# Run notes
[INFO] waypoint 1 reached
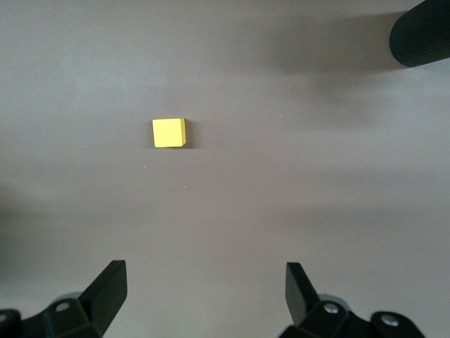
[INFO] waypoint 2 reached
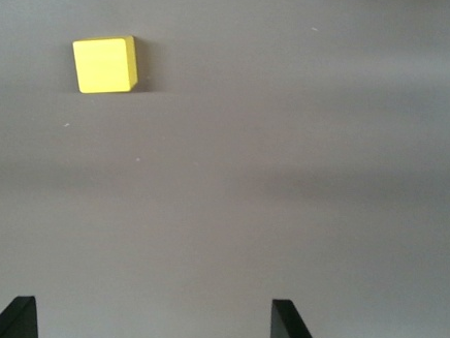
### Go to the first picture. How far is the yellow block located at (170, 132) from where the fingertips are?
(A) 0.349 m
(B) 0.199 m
A

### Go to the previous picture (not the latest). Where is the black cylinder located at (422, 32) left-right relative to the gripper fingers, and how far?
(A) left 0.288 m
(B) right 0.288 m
B

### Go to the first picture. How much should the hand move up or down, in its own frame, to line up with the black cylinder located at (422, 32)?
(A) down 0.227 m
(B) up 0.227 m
B

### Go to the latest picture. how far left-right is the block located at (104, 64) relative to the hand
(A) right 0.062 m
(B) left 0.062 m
B

